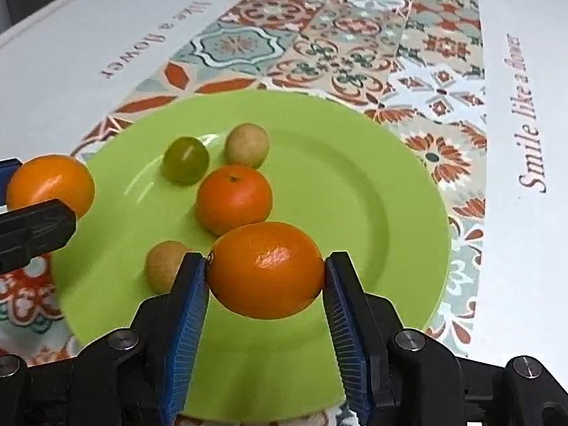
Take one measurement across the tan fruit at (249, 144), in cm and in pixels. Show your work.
True span: about 2.6 cm
Endpoints: (226, 140), (269, 149)
Apparent span = sqrt((269 - 226)^2 + (149 - 140)^2) = 44 px
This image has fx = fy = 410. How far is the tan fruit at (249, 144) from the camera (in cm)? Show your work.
Distance from the camera = focal length * true span / apparent span = 410 * 2.6 / 44 = 24.2 cm
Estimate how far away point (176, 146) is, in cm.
24.3
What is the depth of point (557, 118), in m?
0.304
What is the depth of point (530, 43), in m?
0.409
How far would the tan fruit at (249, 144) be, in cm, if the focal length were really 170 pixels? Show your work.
Distance from the camera = focal length * true span / apparent span = 170 * 2.6 / 44 = 10.0 cm
